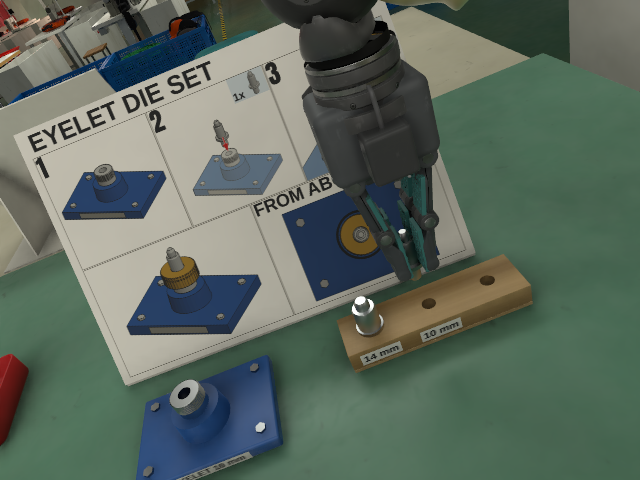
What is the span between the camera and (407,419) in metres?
0.41

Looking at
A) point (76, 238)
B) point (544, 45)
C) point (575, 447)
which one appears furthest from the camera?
point (544, 45)

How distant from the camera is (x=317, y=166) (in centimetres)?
51.4

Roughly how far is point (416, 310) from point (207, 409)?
215 millimetres

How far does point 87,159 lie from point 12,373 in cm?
29.8

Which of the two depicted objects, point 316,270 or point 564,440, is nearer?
point 564,440

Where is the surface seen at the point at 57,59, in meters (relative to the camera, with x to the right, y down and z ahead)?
(-3.307, -2.274, 6.025)

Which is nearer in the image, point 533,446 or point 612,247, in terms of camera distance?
point 533,446

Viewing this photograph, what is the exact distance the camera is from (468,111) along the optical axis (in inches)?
30.61

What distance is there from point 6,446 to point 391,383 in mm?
444

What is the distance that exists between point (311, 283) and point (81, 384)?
31.1 cm

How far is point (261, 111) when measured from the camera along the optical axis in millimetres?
508

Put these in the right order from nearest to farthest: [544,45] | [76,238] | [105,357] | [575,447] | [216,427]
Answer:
[575,447], [216,427], [76,238], [105,357], [544,45]

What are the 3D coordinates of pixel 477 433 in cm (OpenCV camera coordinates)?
(12.4, 15.2, 37.6)

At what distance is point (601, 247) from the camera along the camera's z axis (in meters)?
0.48

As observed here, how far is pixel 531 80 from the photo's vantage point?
2.582 feet

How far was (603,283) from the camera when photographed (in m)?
0.44

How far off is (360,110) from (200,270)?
294mm

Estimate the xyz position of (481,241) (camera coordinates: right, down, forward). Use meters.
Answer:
(0.182, 0.002, 0.539)

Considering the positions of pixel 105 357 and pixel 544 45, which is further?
pixel 544 45

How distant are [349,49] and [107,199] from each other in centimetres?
35.2

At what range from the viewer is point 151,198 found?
20.49 inches

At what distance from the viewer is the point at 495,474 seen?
0.35 meters
